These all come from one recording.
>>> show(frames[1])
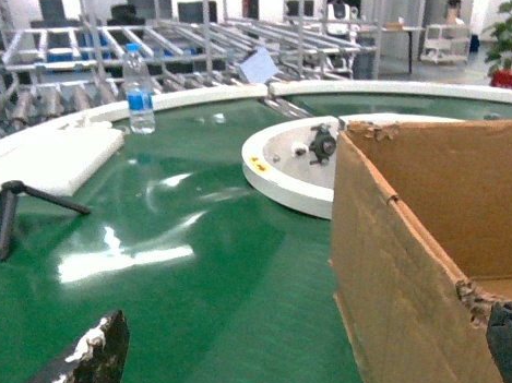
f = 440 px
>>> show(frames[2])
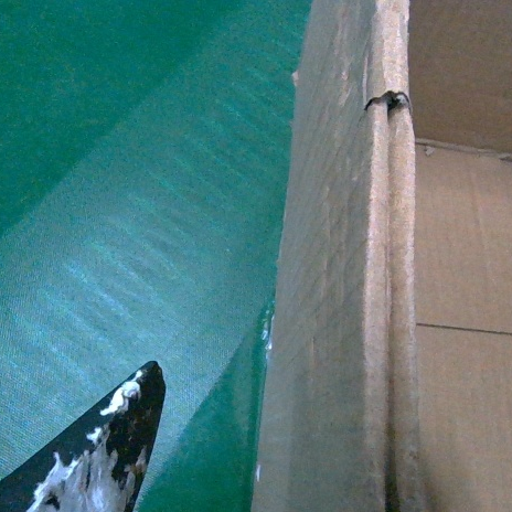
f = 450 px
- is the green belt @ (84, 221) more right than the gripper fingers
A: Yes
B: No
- B
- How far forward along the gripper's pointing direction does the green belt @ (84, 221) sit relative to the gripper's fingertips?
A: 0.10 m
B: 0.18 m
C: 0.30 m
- B
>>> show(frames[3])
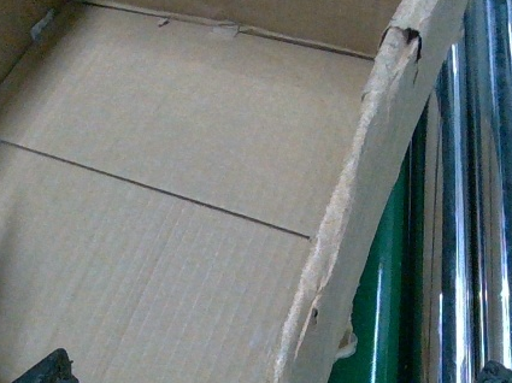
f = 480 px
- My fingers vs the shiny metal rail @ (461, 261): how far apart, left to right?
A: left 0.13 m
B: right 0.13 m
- B
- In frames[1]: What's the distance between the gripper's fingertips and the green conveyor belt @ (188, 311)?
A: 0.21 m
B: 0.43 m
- B
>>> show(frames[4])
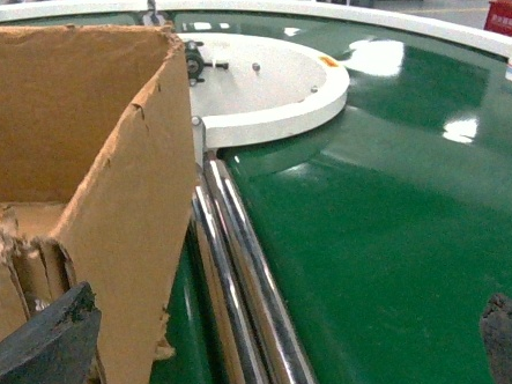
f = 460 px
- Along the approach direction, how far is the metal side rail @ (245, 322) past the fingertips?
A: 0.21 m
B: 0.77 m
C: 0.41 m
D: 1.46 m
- A
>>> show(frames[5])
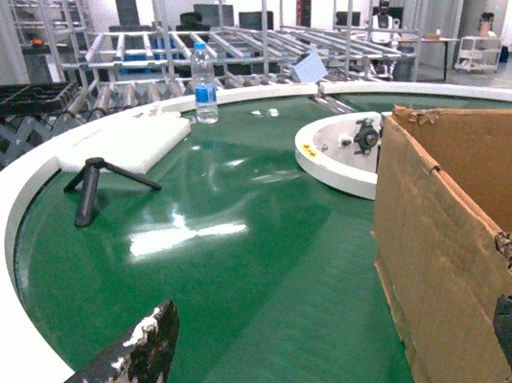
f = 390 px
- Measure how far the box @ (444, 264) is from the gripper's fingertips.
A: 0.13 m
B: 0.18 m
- B
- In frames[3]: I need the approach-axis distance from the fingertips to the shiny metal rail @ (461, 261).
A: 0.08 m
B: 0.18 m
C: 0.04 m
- B
